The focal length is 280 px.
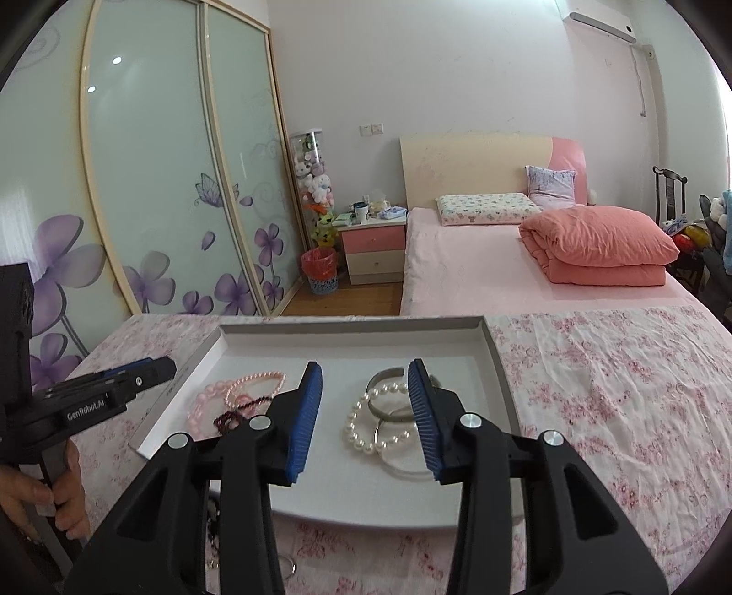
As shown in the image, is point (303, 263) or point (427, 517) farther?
point (303, 263)

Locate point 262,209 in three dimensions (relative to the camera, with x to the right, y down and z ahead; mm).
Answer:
(-677, -577, 1711)

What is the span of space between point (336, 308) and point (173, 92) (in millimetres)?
1639

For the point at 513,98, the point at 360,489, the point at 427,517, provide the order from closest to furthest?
the point at 427,517, the point at 360,489, the point at 513,98

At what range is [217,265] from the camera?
1327mm

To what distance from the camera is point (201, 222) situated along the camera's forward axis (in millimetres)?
1196

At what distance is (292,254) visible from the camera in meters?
2.119

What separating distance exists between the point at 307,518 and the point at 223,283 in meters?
1.461

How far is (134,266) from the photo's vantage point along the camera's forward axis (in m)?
0.810

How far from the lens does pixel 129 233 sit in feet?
2.559

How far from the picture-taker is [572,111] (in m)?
1.398

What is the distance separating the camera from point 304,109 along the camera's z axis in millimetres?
1813

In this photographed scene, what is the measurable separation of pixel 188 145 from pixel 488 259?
5.007 feet

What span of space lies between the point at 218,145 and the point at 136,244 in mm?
728

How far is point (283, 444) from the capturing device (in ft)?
0.218

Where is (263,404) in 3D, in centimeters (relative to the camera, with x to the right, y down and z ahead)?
(-9.8, 10.4, 24.6)

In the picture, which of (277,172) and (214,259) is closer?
(214,259)
